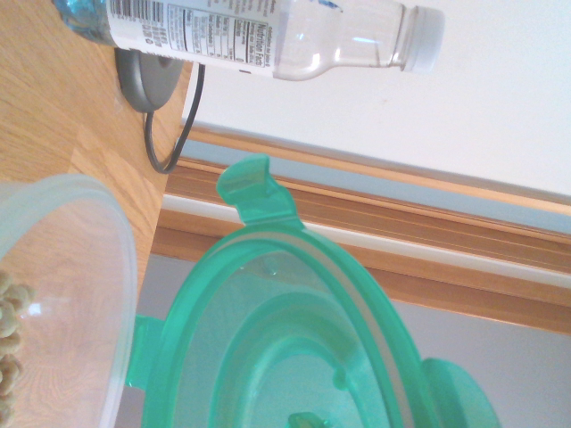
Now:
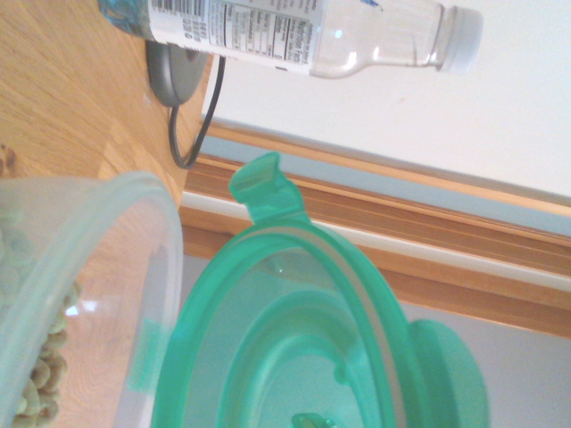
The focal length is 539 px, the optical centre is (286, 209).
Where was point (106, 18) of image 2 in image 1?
[68, 26]
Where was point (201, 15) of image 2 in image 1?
[160, 21]
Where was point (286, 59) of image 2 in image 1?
[248, 62]
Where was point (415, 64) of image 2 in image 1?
[378, 65]
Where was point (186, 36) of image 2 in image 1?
[147, 41]
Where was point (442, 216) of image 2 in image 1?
[433, 214]
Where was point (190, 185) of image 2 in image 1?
[180, 189]
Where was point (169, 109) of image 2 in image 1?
[143, 114]
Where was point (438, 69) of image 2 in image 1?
[402, 68]
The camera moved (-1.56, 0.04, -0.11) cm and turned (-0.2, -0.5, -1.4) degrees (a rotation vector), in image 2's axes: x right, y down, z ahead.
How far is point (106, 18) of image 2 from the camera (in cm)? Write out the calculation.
In image 1: (68, 26)
Lens distortion: small
Without the rotation = (68, 26) rotated by (0.2, 0.5, 1.4) degrees = (78, 19)
Parallax in x = 78 - 106 = -28 px
Pixels from centre = 78 - 286 = -208 px
Depth = (focal length * move right - pixels from centre * move ahead) / parallax = (539 * (-1.56) - (-208) * (-0.11)) / (-28) = (-840.84 - 22.88) / (-28) = -863.72 / (-28) = 30.8 cm
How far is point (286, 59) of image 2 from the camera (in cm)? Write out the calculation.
In image 1: (248, 62)
Lens distortion: small
Without the rotation = (248, 62) rotated by (0.2, 0.5, 1.4) degrees = (256, 59)
Parallax in x = 256 - 286 = -30 px
Pixels from centre = 256 - 286 = -30 px
Depth = (focal length * move right - pixels from centre * move ahead) / parallax = (539 * (-1.56) - (-30) * (-0.11)) / (-30) = (-840.84 - 3.3) / (-30) = -844.14 / (-30) = 28.1 cm
